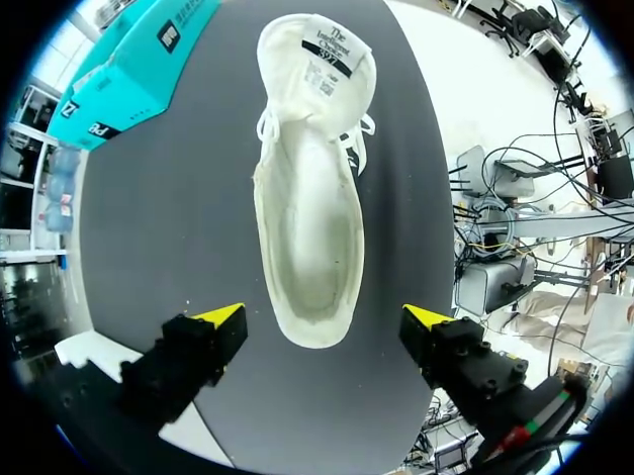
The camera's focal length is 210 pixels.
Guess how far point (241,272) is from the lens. Depth: 0.236 meters.
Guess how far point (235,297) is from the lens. Depth: 0.236 meters.
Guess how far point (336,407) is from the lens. Depth: 0.237 meters.
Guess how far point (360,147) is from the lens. Depth: 0.231 meters.
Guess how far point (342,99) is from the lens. Depth: 0.109 meters.
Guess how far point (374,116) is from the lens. Depth: 0.234 meters.
